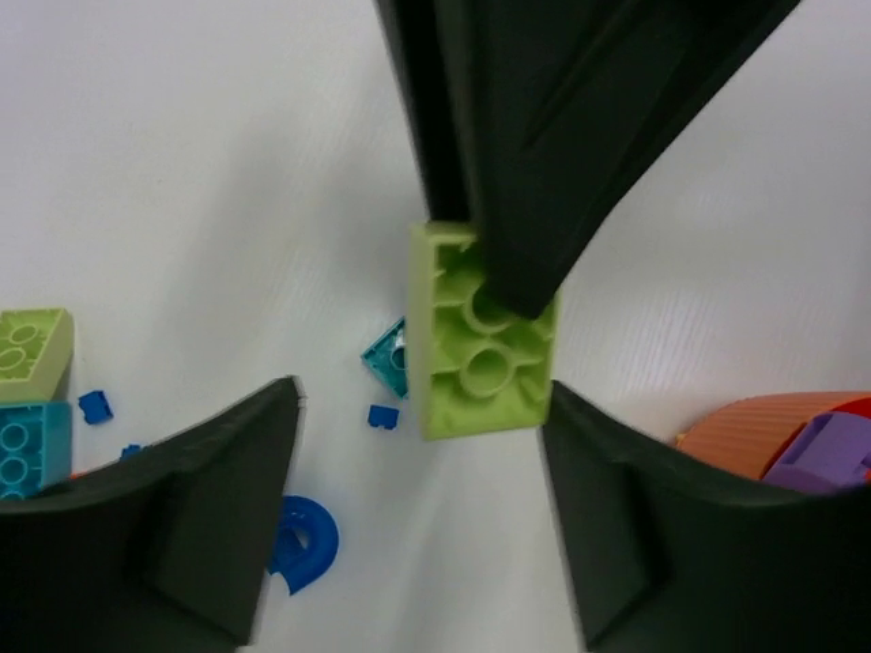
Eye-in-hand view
1. Which direction, right or left from the camera's perspective, does the square teal plastic brick @ (34, 429) travel if someone pushes it directly toward the lime-green lego @ (479, 359)?
right
2. With a horizontal ruler's zero at the left edge of the photo, which has the larger reading, the lime-green lego @ (479, 359) or the square teal plastic brick @ (34, 429)?
the lime-green lego
